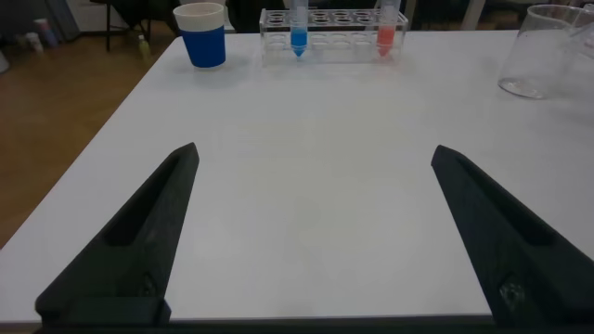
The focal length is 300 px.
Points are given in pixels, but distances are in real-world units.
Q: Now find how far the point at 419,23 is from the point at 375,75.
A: 281.5cm.
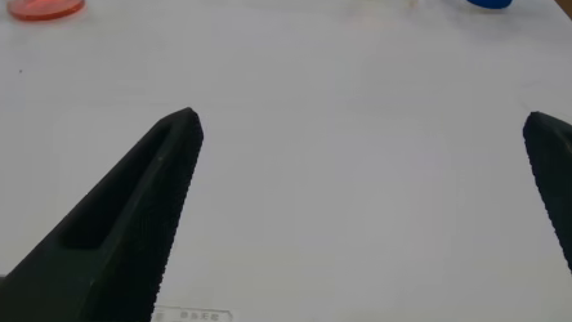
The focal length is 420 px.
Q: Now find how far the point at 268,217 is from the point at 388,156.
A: 10.3cm.
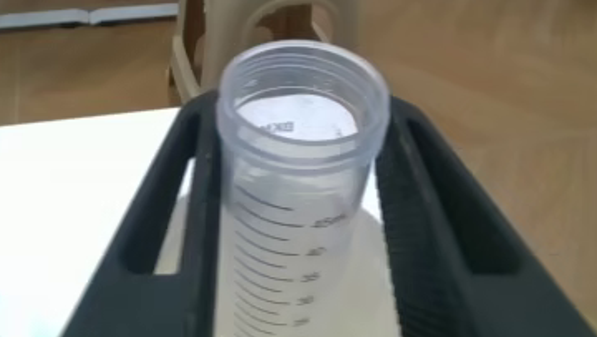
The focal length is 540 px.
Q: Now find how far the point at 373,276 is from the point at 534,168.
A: 122.5cm.
